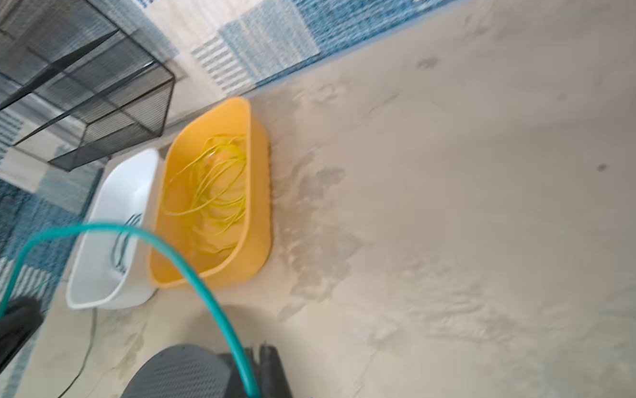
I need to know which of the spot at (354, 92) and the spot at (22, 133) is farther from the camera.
The more distant is the spot at (22, 133).
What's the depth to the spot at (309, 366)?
312 mm from the camera.
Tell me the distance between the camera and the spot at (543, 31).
Somewhere near 353 mm.
